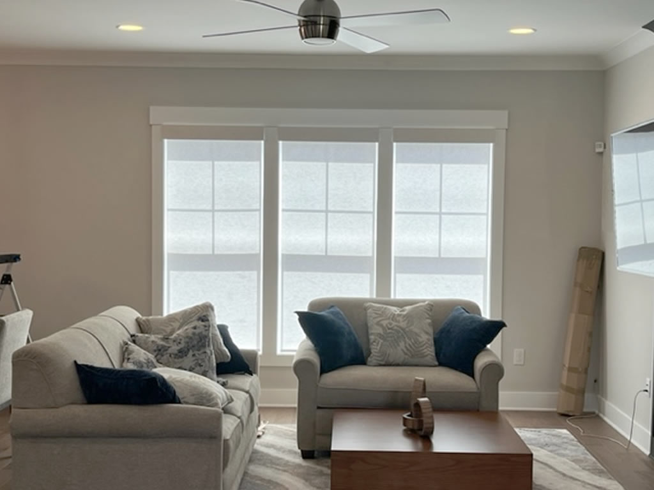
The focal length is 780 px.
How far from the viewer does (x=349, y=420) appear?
4.26 m

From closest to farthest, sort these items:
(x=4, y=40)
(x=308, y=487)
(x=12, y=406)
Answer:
(x=12, y=406) → (x=308, y=487) → (x=4, y=40)

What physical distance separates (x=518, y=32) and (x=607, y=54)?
3.36 feet

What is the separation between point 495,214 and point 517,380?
1.30 metres

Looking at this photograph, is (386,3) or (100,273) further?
(100,273)

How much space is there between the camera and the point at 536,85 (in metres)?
5.91

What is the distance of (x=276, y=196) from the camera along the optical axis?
5.94m

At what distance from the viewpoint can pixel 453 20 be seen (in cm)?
470

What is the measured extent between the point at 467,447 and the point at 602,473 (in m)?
1.18

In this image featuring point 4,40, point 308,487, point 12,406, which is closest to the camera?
point 12,406

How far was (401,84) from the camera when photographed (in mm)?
5934

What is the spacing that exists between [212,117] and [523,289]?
2.71m

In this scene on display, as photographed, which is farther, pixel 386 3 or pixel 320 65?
pixel 320 65

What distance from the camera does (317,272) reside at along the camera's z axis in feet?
19.7

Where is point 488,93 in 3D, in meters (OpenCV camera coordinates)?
(1.23, -1.15, 5.93)

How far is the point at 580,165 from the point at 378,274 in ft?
5.71

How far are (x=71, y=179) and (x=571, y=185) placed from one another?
3812 millimetres

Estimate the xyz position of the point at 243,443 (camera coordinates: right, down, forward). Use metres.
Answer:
(-0.44, 1.04, 4.10)

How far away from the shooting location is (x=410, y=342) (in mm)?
5023

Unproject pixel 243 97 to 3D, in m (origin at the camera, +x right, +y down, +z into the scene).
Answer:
(-0.64, -1.12, 5.95)

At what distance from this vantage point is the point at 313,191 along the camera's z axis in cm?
596

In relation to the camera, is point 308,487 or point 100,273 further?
point 100,273

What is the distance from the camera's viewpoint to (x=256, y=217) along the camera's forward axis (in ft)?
19.6
